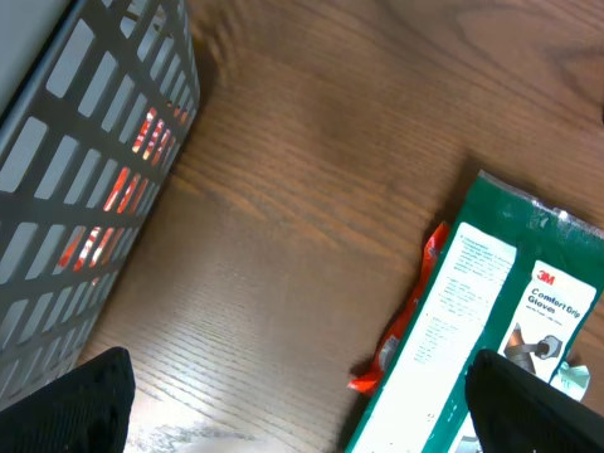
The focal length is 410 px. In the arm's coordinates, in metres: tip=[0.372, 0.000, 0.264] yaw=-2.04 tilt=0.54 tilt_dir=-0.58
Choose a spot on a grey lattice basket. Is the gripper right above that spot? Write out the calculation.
Grey lattice basket: pixel (13, 237)
Spot straight below the gripper: (274, 289)
Error right in the picture: about -0.105 m
Error up in the picture: about 0.033 m
Picture right, in the arm's axes = (cos(yaw), sin(yaw)) = (cos(-2.04), sin(-2.04)) = (-0.452, -0.892)
Picture up, in the arm's axes = (-sin(yaw), cos(yaw)) = (0.892, -0.452)
Move = error right * picture right + error up * picture up = -0.105 * (-0.452, -0.892) + 0.033 * (0.892, -0.452) = (0.077, 0.079) m
Goal = tip + move = (0.372, 0.000) + (0.077, 0.079) = (0.449, 0.079) m
Distance to move = sqrt(0.077^2 + 0.079^2) = 0.110 m
Lined up (within 0.02 m)? 0.110 >= 0.02, so no
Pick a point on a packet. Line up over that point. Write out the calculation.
Packet: pixel (527, 262)
Spot straight below the gripper: (274, 289)
Error right in the picture: about 0.203 m
Error up in the picture: about 0.027 m
Picture right, in the arm's axes = (cos(yaw), sin(yaw)) = (cos(-2.04), sin(-2.04)) = (-0.452, -0.892)
Picture up, in the arm's axes = (-sin(yaw), cos(yaw)) = (0.892, -0.452)
Move = error right * picture right + error up * picture up = 0.203 * (-0.452, -0.892) + 0.027 * (0.892, -0.452) = (-0.068, -0.193) m
Goal = tip + move = (0.372, 0.000) + (-0.068, -0.193) = (0.304, -0.193) m
Distance to move = sqrt((-0.068)^2 + (-0.193)^2) = 0.205 m
Lined up already (within 0.02 m)? 0.205 >= 0.02, so no
